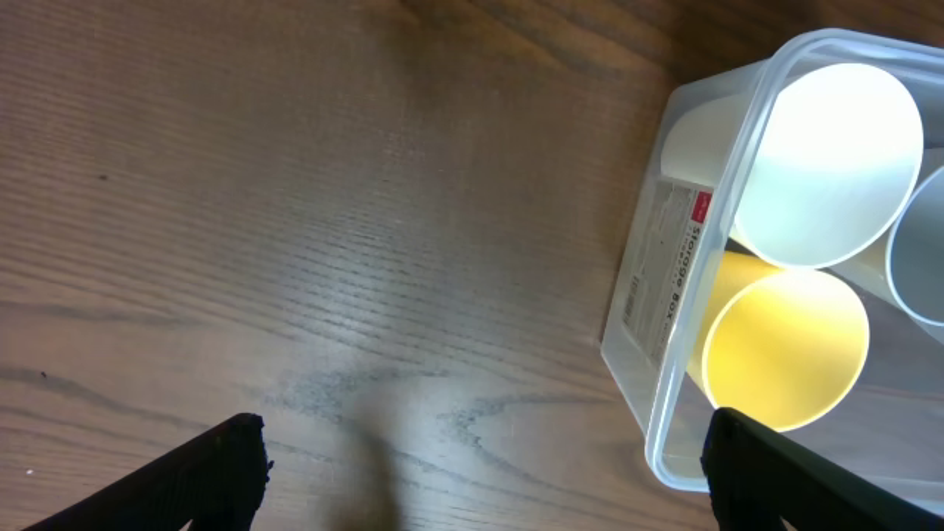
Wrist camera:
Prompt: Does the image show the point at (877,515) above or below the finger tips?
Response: Below.

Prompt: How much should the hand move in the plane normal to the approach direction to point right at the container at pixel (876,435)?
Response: Right: 28.4 cm, down: 18.3 cm.

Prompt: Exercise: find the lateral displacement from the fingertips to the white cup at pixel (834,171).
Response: Right: 14.4 cm.

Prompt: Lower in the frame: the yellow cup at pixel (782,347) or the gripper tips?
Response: The gripper tips.

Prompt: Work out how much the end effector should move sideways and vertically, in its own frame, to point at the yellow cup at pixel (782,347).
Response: Right: 15.1 cm, down: 6.6 cm.

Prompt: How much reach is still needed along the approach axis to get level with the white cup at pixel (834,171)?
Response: Approx. 11.6 cm.

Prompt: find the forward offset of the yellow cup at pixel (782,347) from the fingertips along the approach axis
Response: Approx. 12.2 cm.

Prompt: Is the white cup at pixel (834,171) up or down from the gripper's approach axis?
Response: Up.

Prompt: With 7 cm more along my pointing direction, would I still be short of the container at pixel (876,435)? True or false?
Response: True.

